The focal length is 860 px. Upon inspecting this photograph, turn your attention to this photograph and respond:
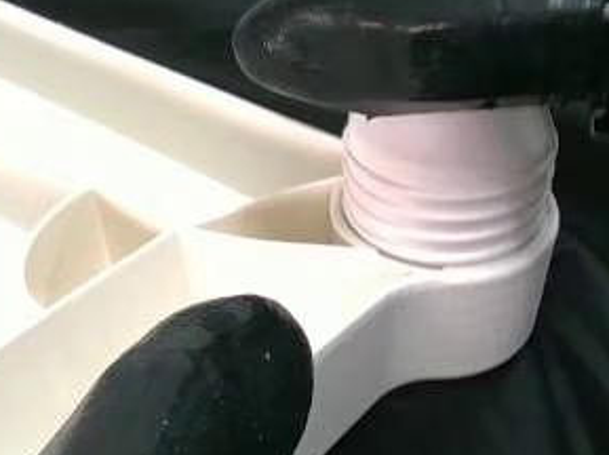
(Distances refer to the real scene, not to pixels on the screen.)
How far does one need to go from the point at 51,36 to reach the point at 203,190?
85mm

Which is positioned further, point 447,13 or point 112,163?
point 112,163

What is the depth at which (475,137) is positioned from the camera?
187 mm

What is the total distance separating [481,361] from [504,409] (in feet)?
0.05

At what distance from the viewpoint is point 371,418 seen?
223mm

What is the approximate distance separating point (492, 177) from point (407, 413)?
0.226ft

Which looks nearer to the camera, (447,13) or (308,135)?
(447,13)

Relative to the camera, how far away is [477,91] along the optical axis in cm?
14.5

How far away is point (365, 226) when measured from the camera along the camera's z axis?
8.39 inches

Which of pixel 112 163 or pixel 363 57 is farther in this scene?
pixel 112 163

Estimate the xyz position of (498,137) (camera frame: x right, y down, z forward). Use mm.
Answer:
(43, -20, 188)

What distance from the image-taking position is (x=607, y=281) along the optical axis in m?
0.26

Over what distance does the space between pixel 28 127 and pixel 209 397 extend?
0.24 m

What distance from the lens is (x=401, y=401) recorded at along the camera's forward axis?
8.92 inches

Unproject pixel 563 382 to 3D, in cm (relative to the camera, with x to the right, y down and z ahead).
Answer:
(7.2, 4.3, 22.8)

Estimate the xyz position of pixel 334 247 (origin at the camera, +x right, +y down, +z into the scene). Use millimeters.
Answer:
(8, 5, 215)

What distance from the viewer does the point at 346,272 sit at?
209 millimetres

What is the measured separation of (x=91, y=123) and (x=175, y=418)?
233 millimetres

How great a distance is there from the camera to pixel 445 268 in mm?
205

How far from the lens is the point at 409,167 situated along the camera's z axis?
0.648 feet
